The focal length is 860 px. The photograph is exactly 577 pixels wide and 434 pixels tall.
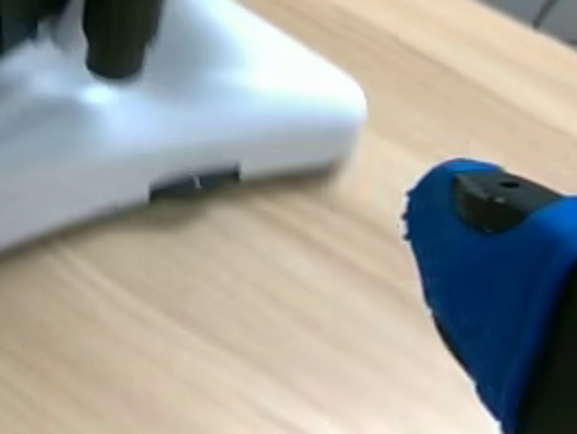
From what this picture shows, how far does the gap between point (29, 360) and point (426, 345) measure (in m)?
0.16

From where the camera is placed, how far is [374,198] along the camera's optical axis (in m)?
0.41

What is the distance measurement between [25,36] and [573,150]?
0.980 feet

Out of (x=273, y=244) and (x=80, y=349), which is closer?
(x=80, y=349)

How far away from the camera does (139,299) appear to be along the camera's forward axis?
1.137 ft

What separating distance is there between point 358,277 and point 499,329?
0.27 meters

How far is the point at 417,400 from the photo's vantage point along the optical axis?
1.154 feet

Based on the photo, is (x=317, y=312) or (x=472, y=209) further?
(x=317, y=312)

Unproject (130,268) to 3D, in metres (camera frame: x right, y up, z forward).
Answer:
(-0.066, -0.021, 0.355)

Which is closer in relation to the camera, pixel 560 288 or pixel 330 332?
pixel 560 288

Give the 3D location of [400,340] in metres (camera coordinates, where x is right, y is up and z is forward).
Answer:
(0.046, -0.051, 0.367)

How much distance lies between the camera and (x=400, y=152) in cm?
43.8

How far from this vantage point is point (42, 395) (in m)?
0.31

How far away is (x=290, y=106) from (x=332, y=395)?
4.82 inches

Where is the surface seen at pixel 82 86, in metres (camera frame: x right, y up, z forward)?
(-0.079, 0.050, 0.320)

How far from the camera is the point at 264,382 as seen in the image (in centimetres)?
33.9

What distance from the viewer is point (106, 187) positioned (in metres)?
0.34

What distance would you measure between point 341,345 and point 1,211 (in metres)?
0.15

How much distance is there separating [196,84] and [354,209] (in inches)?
3.97

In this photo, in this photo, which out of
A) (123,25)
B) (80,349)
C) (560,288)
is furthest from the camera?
(80,349)

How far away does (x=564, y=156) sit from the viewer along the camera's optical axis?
466 mm

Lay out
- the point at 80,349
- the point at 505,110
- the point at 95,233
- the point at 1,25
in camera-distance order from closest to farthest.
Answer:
the point at 1,25 → the point at 80,349 → the point at 95,233 → the point at 505,110

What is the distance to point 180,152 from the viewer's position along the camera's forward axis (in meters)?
0.35
